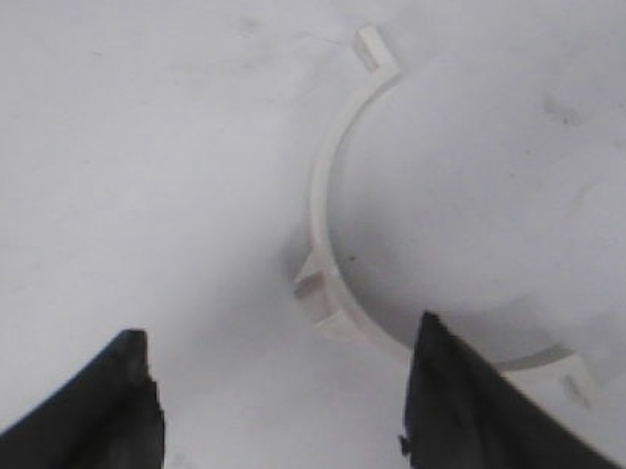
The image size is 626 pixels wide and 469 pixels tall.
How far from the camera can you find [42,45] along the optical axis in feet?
0.87

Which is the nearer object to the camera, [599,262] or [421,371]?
[421,371]

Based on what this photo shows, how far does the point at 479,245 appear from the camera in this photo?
264mm

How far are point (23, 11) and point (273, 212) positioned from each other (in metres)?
0.12

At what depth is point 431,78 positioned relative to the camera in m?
0.27

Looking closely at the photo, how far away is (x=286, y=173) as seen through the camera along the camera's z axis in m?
0.26

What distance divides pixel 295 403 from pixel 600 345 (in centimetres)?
10.7

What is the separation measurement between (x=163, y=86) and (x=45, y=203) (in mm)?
59

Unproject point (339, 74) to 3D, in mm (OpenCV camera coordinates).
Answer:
(9, -57, 265)

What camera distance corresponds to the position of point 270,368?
0.26 meters

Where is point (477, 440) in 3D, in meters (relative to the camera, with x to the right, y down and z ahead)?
(0.020, 0.025, 0.094)

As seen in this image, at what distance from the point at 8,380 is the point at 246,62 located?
140mm

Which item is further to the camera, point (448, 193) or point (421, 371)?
point (448, 193)

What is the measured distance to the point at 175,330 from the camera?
0.867 feet

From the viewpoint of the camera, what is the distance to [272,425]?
0.864 feet

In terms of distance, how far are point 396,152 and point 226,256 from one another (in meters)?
0.07

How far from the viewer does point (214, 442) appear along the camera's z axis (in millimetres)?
263

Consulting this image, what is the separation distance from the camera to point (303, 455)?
0.863ft

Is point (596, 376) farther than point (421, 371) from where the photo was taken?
Yes

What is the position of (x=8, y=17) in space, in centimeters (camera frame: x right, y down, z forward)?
(-10.9, -7.7, 26.5)

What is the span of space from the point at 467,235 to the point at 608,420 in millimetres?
78
